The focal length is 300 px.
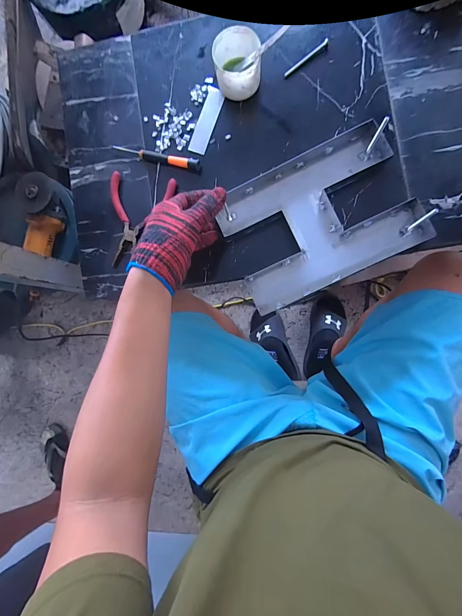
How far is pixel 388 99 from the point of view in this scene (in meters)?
0.422

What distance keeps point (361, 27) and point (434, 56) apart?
11.3cm

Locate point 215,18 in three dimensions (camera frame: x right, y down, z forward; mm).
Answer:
(-25, -449, 459)

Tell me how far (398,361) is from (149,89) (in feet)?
1.910

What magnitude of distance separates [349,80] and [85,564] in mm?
633

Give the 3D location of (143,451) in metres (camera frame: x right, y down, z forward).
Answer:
(-0.089, 0.146, 0.300)

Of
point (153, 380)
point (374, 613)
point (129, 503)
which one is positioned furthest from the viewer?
point (153, 380)

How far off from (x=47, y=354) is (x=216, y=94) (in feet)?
3.443

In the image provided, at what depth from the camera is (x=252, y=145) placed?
44.4 centimetres

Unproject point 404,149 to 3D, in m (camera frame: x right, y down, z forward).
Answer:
(0.245, -0.224, 0.419)

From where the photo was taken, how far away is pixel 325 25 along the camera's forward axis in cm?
43.6

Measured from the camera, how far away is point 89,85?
47.9cm

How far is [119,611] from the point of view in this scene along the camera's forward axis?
0.663 ft

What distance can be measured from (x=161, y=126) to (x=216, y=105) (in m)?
0.090

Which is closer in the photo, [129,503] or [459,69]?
[129,503]

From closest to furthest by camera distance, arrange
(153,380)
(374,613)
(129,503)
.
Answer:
(374,613)
(129,503)
(153,380)

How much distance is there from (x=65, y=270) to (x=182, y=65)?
0.420m

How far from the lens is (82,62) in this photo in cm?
48.0

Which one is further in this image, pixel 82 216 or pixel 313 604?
pixel 82 216

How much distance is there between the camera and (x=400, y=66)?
1.385ft

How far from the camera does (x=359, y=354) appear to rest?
20.07 inches

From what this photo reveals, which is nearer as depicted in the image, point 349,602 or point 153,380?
point 349,602

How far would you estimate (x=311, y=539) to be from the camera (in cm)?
26.3
